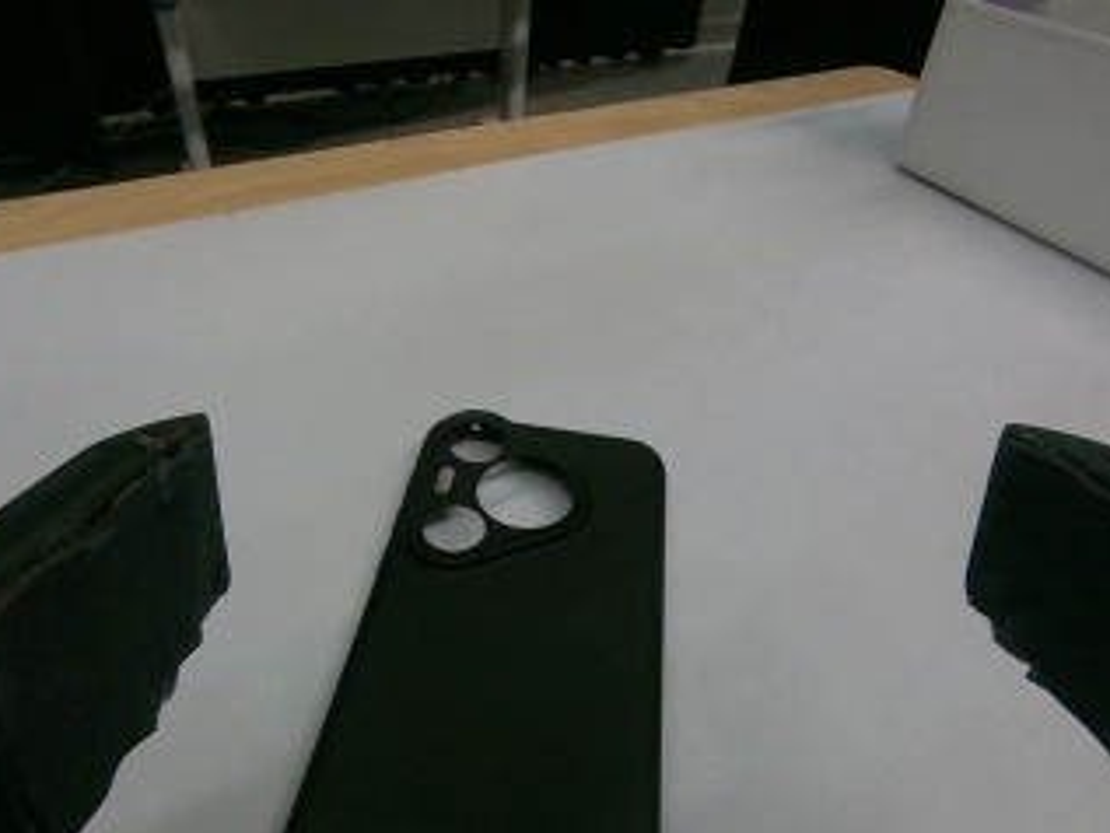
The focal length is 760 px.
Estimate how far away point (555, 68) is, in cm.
245.4
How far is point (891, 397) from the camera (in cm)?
29.2
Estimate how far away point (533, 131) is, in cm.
51.6
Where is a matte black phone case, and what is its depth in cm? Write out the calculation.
Location: (519, 645)
Endpoints: (362, 624), (660, 629)
Size in the image = √((660 − 362)² + (629 − 624)²) = 298 px
Actual size ≈ 7.6 cm
Distance from the camera = focal length × actual size ÷ size in the image = 760 × 7.6 ÷ 298 = 19.4 cm
